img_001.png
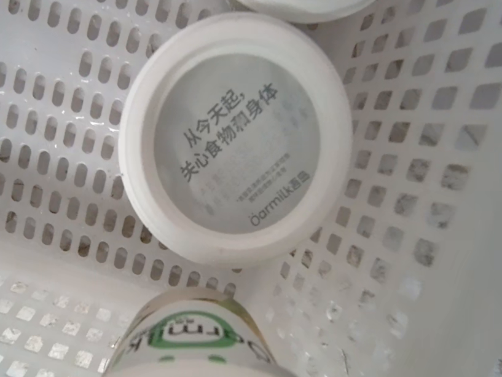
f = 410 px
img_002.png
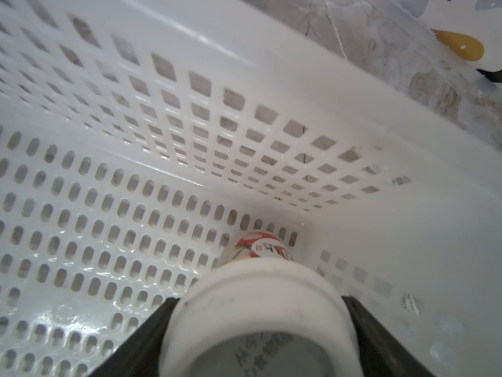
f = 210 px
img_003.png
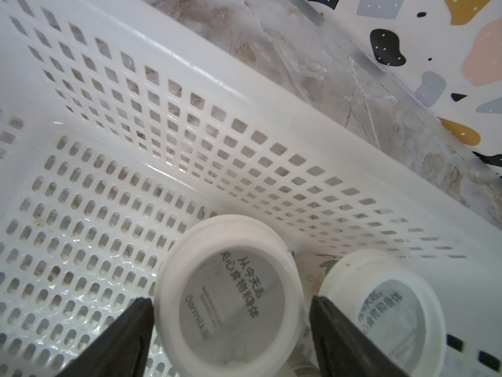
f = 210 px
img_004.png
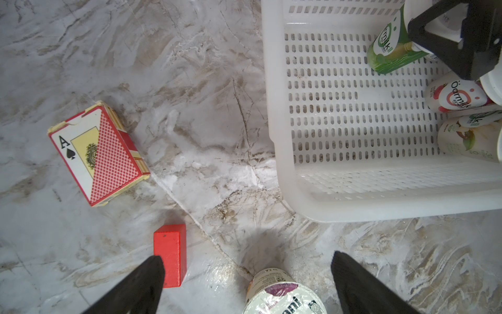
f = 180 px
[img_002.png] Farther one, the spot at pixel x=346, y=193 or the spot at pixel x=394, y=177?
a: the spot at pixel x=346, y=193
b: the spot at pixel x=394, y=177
a
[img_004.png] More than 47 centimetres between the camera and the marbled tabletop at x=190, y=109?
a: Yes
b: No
b
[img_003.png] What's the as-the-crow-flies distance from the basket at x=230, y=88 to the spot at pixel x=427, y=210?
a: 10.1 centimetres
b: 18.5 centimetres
a
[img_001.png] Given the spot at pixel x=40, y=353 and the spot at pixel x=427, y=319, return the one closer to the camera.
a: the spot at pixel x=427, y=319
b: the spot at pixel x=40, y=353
a
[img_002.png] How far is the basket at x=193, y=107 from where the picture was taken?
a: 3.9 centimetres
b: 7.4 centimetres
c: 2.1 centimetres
b
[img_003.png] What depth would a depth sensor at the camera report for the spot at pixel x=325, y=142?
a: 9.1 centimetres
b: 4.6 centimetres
a
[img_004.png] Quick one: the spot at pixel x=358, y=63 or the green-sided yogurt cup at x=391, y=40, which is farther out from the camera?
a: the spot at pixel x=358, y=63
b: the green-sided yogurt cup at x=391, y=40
a
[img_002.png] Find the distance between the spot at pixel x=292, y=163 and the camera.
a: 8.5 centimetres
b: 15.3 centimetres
a
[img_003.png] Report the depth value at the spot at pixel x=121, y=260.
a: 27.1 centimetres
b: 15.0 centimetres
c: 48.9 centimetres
b
